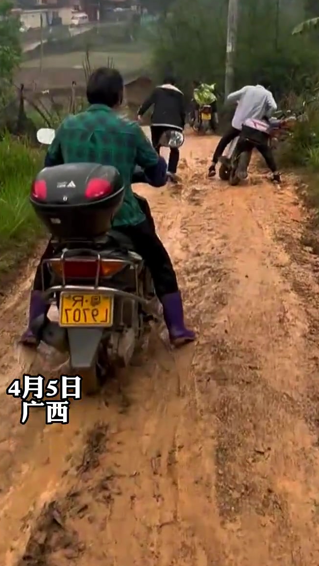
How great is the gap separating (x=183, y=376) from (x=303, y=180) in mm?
5409

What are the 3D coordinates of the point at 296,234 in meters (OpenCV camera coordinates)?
(1.28, -0.46, 6.74)

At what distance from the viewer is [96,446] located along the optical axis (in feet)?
11.2

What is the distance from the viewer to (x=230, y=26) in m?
17.6

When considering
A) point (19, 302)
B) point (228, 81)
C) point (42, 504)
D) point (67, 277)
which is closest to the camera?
point (42, 504)

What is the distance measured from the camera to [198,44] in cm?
2163

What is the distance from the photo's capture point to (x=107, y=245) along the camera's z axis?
3.69 m

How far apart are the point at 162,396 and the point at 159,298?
67 cm

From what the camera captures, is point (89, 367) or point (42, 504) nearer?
point (42, 504)

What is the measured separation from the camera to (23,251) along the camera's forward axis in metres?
5.78

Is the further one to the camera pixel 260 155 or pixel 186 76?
pixel 186 76

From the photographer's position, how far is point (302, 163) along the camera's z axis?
32.1ft

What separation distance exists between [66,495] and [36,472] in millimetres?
225

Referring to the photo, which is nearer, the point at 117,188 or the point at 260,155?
the point at 117,188

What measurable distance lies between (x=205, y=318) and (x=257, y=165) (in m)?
6.12

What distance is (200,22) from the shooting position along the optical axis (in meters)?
21.7

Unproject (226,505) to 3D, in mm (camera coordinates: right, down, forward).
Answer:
(275, 901, 2986)

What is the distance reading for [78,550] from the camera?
9.08 ft

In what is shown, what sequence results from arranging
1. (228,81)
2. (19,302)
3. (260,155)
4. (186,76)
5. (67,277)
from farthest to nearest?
(186,76)
(228,81)
(260,155)
(19,302)
(67,277)

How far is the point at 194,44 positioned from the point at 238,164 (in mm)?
13914

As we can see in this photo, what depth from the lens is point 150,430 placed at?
11.6 ft

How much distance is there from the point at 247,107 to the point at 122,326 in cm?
587

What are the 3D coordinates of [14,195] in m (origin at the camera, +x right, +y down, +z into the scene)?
(-1.29, -0.78, 6.52)
